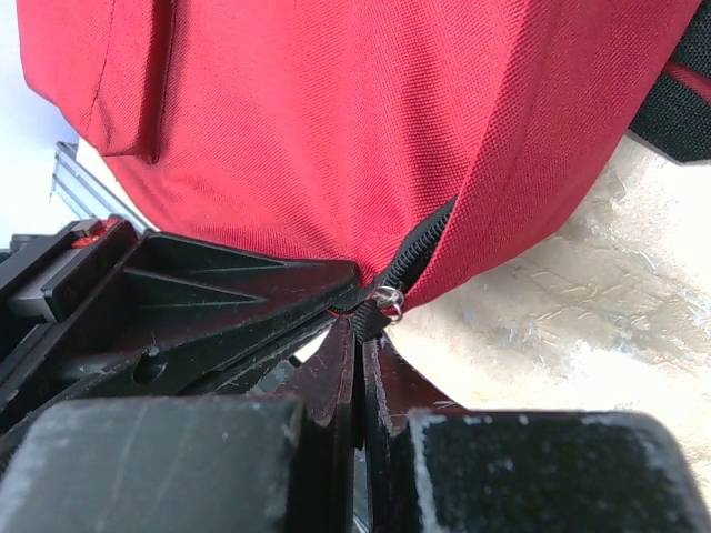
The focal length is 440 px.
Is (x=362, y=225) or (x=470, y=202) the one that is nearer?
(x=470, y=202)

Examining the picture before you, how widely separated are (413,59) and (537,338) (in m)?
0.16

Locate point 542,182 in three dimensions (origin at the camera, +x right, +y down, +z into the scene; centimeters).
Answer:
(5.6, -2.9, 13.8)

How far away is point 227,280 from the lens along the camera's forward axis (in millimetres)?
160

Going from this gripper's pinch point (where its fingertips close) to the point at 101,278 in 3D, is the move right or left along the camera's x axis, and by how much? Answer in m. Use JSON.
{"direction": "left", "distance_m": 0.082}

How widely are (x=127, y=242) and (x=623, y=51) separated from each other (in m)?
0.18

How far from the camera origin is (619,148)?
0.21m

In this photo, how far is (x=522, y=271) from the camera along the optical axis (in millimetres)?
244

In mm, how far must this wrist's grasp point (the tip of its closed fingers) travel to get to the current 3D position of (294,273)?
33

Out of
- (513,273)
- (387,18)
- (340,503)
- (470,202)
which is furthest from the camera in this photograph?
(513,273)

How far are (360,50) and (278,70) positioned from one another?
4.5 centimetres

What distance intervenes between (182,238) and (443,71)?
111 millimetres

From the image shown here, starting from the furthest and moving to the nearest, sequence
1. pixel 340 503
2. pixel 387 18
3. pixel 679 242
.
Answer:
1. pixel 679 242
2. pixel 387 18
3. pixel 340 503

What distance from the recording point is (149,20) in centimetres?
21.2

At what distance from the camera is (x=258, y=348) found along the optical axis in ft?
0.47

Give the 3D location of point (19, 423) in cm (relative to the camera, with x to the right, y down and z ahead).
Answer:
(-7.5, 3.3, 9.4)

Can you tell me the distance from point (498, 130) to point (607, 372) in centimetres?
16.2

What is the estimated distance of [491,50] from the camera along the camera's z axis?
0.447 feet

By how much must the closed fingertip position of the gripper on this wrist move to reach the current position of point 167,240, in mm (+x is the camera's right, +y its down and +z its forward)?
(-72, -30, 12)

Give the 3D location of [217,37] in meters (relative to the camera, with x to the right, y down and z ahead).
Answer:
(-0.071, -0.113, 0.207)

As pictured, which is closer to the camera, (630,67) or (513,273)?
(630,67)

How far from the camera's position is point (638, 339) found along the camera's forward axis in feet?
0.69

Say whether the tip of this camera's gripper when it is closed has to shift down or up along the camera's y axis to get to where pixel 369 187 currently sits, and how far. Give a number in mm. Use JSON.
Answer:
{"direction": "up", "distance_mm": 51}

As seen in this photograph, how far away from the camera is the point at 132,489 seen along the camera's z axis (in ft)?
0.10

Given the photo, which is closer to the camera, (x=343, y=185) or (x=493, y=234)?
(x=493, y=234)

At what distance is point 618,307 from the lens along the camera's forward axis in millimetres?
216

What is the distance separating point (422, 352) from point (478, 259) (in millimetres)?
157
